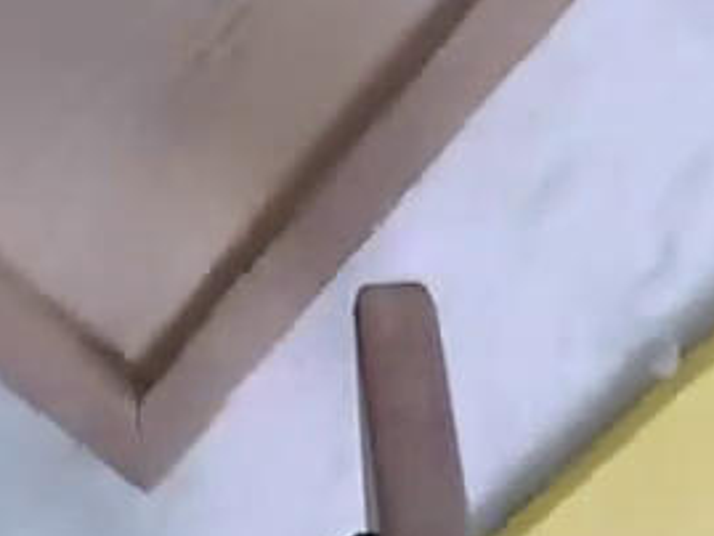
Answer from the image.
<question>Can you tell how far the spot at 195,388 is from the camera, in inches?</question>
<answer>6.9 inches</answer>
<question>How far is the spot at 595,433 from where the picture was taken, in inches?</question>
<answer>6.8 inches</answer>
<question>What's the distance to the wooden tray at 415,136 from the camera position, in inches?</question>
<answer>6.6 inches</answer>
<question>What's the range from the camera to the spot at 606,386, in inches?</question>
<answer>6.8 inches</answer>
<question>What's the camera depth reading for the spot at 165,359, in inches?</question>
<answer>6.9 inches</answer>
